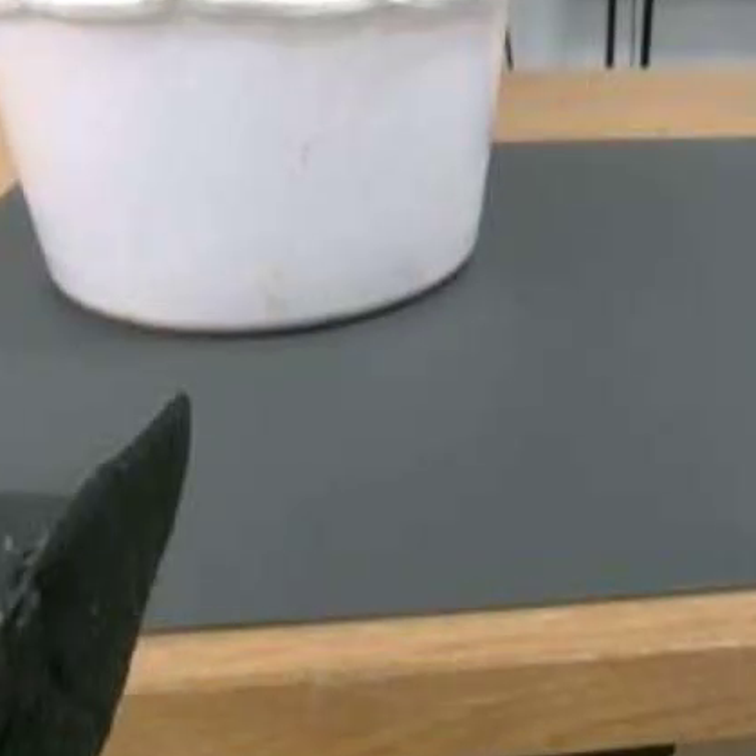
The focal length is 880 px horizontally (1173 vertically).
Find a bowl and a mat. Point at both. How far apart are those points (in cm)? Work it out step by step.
Bowl: pixel (240, 134), depth: about 30.0 cm
Mat: pixel (709, 343), depth: about 34.1 cm
Difference across the image: about 17.9 cm
Depth difference = 34.1 - 30.0 = 4.1 cm
Straight-line distance = sqrt(difference across the image^2 + depth difference^2) = sqrt(17.9^2 + 4.1^2) = 18.4 cm
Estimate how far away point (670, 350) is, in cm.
33.5
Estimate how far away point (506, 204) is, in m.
0.470
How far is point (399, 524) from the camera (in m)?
0.251
